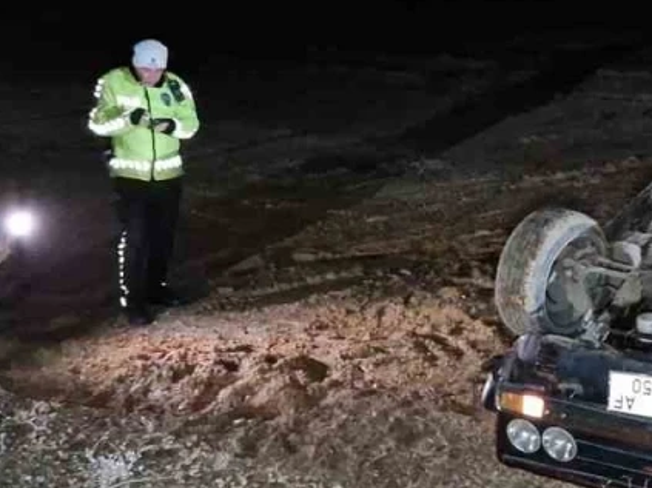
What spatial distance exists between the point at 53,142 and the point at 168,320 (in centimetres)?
529

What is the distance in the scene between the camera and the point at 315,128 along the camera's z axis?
13892 mm

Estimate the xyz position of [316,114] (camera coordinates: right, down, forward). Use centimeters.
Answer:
(-8, -123, 1459)

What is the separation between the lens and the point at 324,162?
1245cm

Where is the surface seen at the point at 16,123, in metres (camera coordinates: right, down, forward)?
(-2.79, -1.09, 14.30)

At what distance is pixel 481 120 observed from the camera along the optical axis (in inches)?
550

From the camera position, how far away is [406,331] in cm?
807

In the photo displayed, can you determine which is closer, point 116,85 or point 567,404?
point 567,404

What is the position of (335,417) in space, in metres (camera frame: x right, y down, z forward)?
(0.05, 0.80, 6.96)

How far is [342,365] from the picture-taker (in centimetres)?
762

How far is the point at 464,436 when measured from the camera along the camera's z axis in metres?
6.68

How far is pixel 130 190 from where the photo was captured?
336 inches

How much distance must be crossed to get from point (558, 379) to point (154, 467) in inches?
74.4

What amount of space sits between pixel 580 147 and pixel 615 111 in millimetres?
1558

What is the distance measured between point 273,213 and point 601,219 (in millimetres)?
2338

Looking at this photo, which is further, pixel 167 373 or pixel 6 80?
pixel 6 80

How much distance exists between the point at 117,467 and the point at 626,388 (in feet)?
7.36

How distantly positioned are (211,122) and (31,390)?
7.05 metres

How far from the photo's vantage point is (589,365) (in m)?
5.58

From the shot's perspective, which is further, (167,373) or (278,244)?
(278,244)

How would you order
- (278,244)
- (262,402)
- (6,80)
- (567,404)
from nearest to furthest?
(567,404)
(262,402)
(278,244)
(6,80)

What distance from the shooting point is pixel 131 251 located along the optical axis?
28.0 feet

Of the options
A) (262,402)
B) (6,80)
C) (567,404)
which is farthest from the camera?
(6,80)
